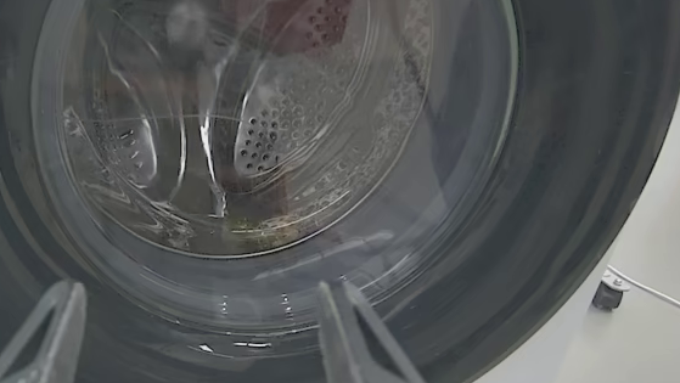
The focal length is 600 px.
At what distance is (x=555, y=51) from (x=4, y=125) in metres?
0.322

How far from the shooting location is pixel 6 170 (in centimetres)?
30.7

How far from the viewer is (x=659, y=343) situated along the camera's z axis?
1266mm

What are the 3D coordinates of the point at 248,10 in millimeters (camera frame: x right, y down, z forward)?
(-55, -106, 365)

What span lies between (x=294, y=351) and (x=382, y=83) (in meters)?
0.194

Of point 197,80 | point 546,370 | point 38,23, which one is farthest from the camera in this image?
point 546,370

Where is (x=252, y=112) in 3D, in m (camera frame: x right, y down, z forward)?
(-0.057, -0.052, 0.398)

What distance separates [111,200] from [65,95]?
77 mm

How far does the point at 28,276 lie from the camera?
12.94 inches

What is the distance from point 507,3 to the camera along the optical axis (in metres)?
0.389

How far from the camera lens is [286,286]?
437 mm

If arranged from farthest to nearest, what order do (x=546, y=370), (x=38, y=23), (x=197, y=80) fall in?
(x=546, y=370) > (x=197, y=80) > (x=38, y=23)

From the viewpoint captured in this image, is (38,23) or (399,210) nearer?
(38,23)

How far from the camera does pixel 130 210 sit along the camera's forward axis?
0.379m

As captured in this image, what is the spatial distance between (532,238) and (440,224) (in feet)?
0.201

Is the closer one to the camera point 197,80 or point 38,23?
point 38,23

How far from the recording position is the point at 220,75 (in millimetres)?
378

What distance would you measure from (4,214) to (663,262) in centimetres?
161.5

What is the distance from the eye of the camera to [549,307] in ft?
1.566

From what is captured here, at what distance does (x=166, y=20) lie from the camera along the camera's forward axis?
34.4 cm

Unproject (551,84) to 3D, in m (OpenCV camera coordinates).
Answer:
(0.125, -0.063, 0.413)

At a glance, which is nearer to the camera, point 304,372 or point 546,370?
point 304,372

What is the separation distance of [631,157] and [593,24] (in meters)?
0.099
